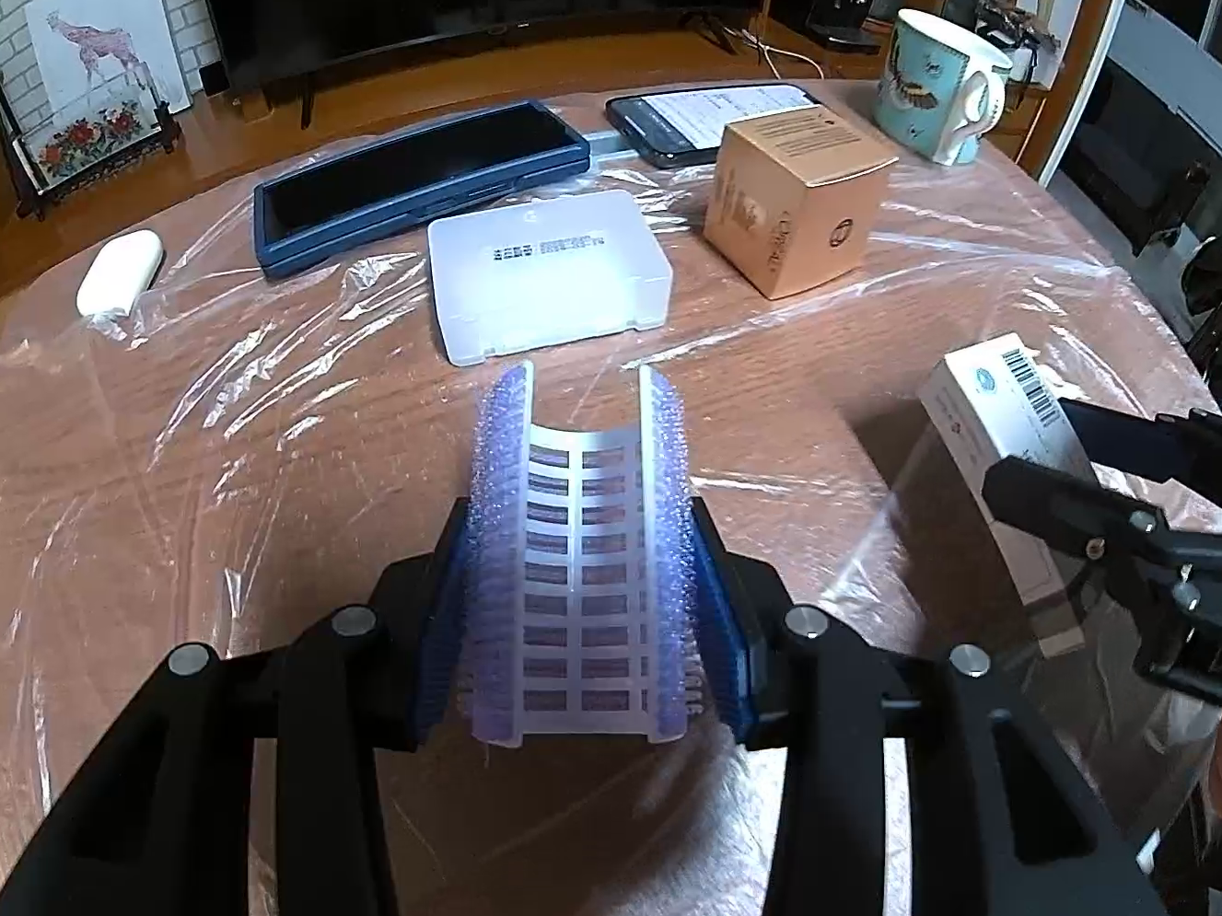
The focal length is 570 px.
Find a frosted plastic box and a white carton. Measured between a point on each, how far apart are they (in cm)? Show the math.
Frosted plastic box: at (538, 272), depth ≈ 18.8 cm
White carton: at (988, 401), depth ≈ 13.0 cm
Difference in the image plane ≈ 13.7 cm
Depth difference = 18.8 − 13.0 = 5.8 cm
Total distance = √(difference in the image plane² + depth difference²) = √(13.7² + 5.8²) = 14.9 cm
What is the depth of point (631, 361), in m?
0.195
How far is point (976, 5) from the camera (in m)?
1.314
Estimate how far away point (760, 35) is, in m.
1.190
